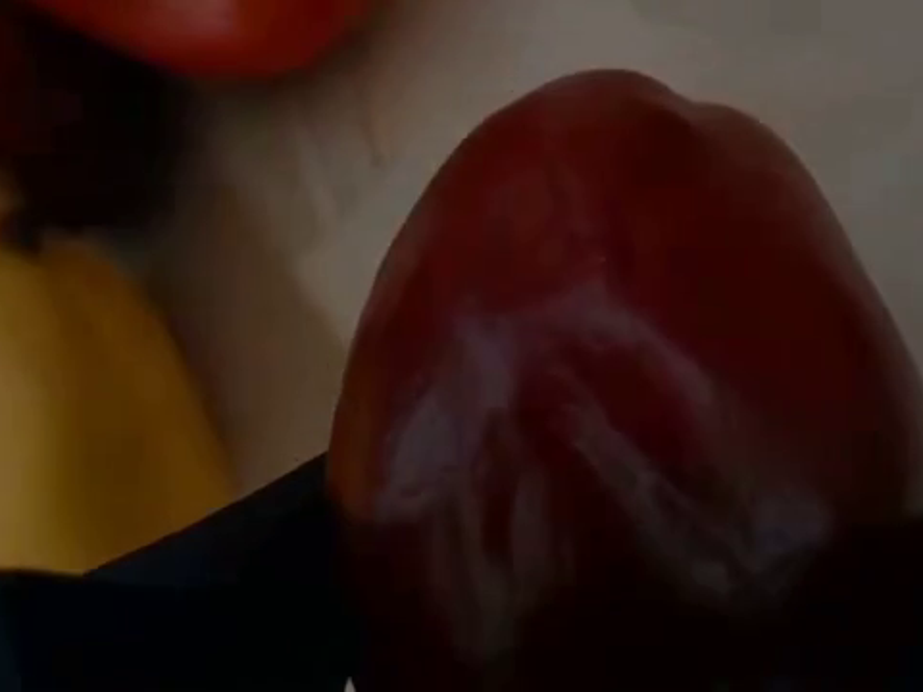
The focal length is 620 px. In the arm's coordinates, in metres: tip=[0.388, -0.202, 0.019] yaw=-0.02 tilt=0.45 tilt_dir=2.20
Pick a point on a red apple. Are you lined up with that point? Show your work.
Red apple: at (635, 469)
Going straight down, the gripper lands at: (606, 460)
Error right in the picture ≈ 0.013 m
Error up in the picture ≈ 0.007 m
Picture right, in the arm's axes = (cos(yaw), sin(yaw)) = (cos(-0.02), sin(-0.02)) = (1.000, -0.020)
Picture up, in the arm's axes = (-sin(yaw), cos(yaw)) = (0.020, 1.000)
Move = error right × picture right + error up × picture up = 0.013 × (1.000, -0.020) + 0.007 × (0.020, 1.000) = (0.013, 0.007) m
Target = tip + move = (0.388, -0.202) + (0.013, 0.007) = (0.401, -0.195) m
Distance to move = √(0.013² + 0.007²) = 0.015 m
Lined up (within 0.02 m)? 0.015 < 0.02, so yes
